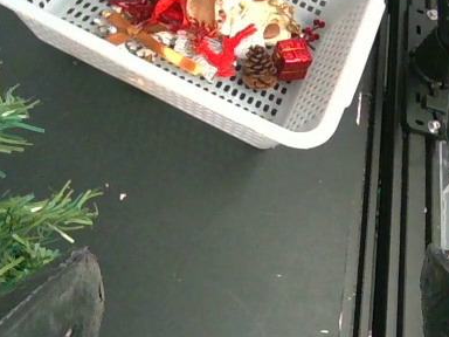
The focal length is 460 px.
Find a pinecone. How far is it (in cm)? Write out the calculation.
Location: (258, 64)
Endpoints: (251, 46), (262, 90)
Span in the image = √((262 − 251)² + (90 − 46)²) = 45 px
Real span ≈ 4.8 cm
Distance from the camera = focal length × real span / span in the image = 460 × 4.8 / 45 = 49.1 cm
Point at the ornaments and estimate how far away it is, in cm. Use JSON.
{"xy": [201, 32], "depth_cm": 50.4}
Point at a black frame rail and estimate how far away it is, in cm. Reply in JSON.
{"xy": [400, 126], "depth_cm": 53.9}
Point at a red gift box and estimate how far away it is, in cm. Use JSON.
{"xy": [292, 57], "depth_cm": 49.4}
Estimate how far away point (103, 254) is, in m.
0.396
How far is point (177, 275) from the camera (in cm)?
40.3
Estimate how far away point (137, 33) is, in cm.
48.6
